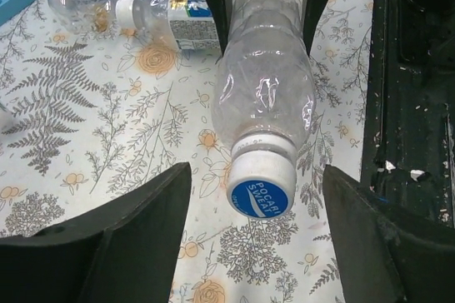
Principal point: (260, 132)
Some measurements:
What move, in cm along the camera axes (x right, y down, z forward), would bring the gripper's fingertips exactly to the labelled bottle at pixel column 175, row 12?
(-8.0, -13.4, 16.5)
